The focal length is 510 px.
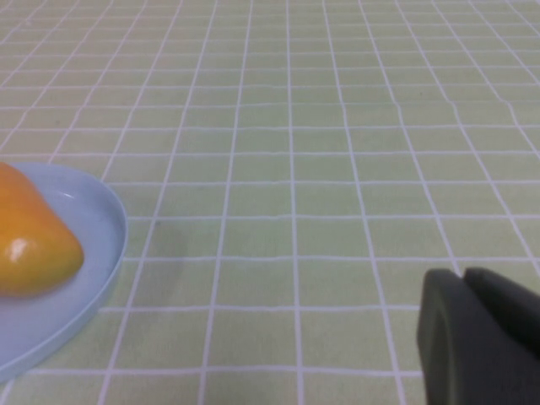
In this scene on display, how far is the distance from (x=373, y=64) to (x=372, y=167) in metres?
0.174

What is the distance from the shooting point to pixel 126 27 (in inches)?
23.69

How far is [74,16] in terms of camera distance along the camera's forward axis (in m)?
0.631

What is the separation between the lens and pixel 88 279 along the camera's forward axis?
302mm

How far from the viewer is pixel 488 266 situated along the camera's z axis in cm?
31.3

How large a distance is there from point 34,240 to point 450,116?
1.114 feet

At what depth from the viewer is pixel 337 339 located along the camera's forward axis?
0.275 m

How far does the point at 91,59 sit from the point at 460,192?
15.50 inches

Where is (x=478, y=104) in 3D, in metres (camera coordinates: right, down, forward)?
(0.186, -0.097, 0.456)

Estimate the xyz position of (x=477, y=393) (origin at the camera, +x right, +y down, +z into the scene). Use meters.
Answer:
(0.027, 0.023, 0.067)

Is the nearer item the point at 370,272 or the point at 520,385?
the point at 520,385

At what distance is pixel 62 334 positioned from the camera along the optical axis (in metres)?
0.273

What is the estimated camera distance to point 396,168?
1.276ft

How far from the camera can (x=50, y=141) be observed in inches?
16.74

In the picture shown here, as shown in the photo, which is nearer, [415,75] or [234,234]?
[234,234]

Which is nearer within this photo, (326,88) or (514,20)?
(326,88)

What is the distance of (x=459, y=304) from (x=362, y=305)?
199mm
